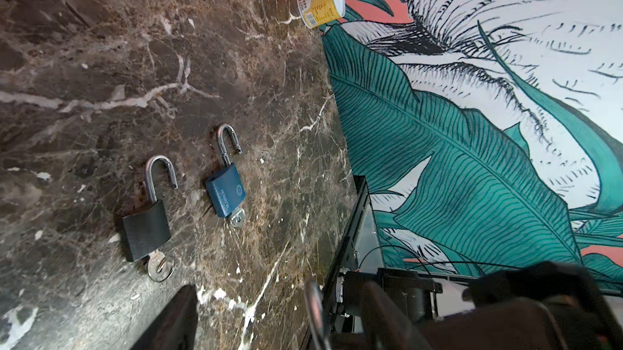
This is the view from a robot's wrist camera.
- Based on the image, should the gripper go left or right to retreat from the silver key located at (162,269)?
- right
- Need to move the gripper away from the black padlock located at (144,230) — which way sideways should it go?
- right
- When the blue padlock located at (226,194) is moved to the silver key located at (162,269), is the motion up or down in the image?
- down
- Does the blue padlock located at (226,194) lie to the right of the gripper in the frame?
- nope
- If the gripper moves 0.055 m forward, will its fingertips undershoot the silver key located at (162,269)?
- yep
